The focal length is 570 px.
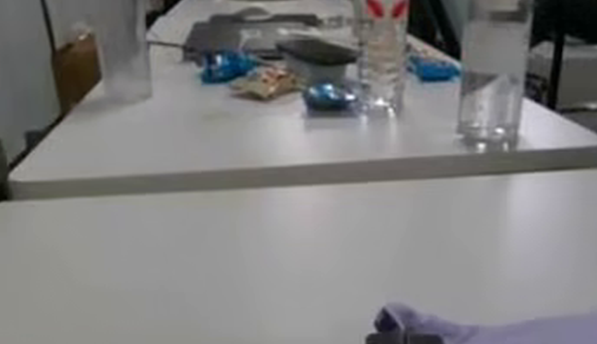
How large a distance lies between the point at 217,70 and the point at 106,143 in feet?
0.902

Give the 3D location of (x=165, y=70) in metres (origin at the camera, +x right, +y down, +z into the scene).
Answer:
(-0.201, -0.156, 0.922)

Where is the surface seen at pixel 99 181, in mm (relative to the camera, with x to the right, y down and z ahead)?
(-173, 9, 530)

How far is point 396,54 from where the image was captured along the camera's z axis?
2.246 feet

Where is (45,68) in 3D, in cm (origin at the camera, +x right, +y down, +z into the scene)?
(-108.1, -44.3, 264.5)

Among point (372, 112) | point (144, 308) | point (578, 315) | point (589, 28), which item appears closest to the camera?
point (578, 315)

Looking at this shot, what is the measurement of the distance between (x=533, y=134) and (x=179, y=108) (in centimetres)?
42.0

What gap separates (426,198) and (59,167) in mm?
336

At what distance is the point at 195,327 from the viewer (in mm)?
323

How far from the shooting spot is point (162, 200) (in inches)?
18.74

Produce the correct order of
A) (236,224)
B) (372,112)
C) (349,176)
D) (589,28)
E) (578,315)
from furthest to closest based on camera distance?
(589,28)
(372,112)
(349,176)
(236,224)
(578,315)

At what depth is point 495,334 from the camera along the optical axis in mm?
282

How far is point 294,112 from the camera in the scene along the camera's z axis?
70.1cm

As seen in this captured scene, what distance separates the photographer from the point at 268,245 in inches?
15.88

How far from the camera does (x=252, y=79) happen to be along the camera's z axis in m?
0.794

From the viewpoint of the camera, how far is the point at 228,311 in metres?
0.335

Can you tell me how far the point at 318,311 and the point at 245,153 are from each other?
0.878 feet

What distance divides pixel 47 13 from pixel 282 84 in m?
2.271

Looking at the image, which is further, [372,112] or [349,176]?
[372,112]

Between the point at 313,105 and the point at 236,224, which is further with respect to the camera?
the point at 313,105

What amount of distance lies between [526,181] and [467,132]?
120 mm

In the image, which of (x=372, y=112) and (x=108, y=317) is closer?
(x=108, y=317)

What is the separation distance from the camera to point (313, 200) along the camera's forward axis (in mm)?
466
